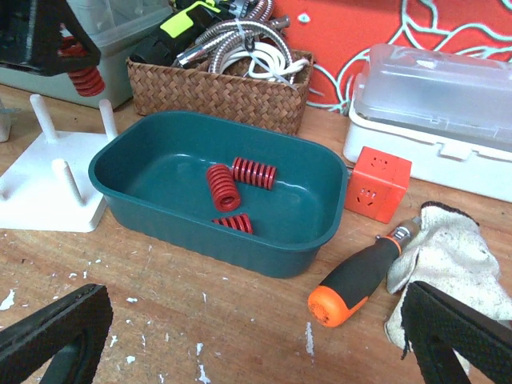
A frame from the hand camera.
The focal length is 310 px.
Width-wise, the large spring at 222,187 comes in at 2.8 cm.
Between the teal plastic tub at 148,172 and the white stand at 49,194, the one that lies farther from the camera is the teal plastic tub.
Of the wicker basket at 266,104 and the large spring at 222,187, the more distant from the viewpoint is the wicker basket.
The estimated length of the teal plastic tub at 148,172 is 24.3 cm.
